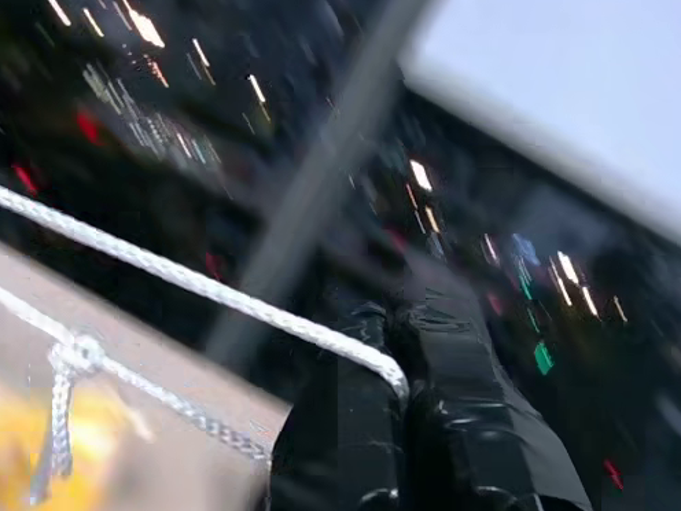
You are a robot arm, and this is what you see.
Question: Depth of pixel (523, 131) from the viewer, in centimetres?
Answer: 85 cm

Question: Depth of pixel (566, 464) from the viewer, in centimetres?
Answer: 6 cm

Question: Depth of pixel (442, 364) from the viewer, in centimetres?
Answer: 7 cm

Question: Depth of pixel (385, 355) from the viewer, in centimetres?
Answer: 7 cm

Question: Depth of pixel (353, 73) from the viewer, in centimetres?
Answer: 87 cm

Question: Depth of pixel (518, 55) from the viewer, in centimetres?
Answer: 84 cm

